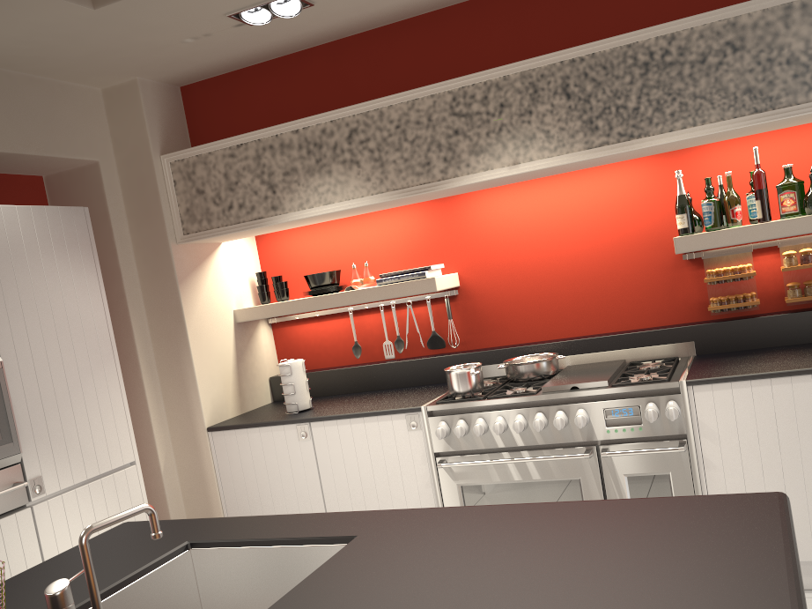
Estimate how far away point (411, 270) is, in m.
4.578
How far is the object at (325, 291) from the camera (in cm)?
484.9
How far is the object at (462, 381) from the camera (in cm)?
408.2
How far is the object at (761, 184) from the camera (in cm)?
384.1
